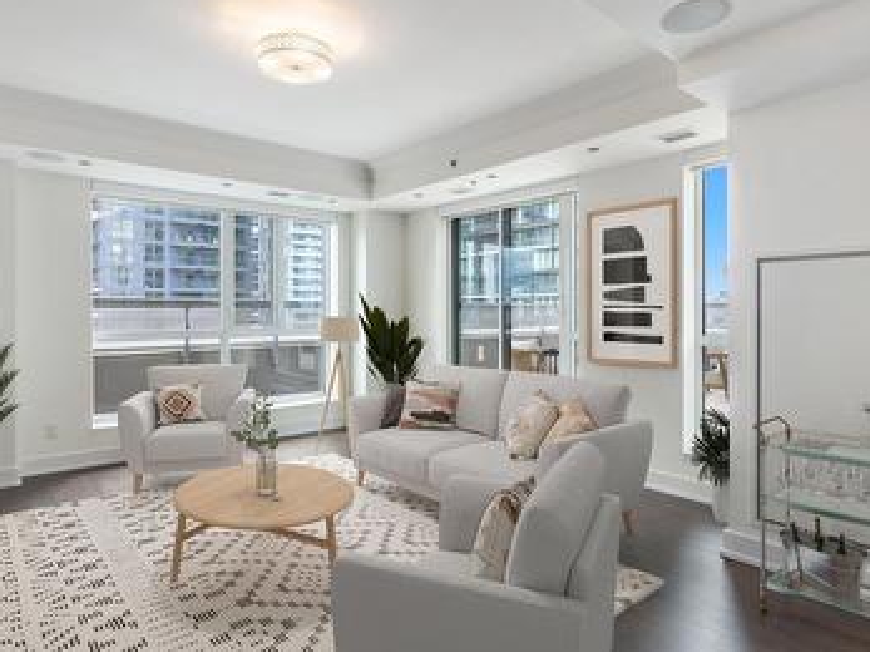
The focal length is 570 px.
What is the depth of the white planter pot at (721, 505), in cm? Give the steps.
Endpoints: (720, 483), (720, 524)
Physical size ~ 27.2 cm
Apparent size = 524 - 483 = 41 px
Distance = focal length * physical size / apparent size = 570 * 27.2 / 41 = 378.1 cm
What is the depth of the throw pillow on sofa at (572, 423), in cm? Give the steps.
Endpoints: (542, 444), (596, 426)
Physical size ~ 34.4 cm
Apparent size = sqrt((596 - 542)**2 + (444 - 426)**2) = 57 px
Distance = focal length * physical size / apparent size = 570 * 34.4 / 57 = 344.0 cm
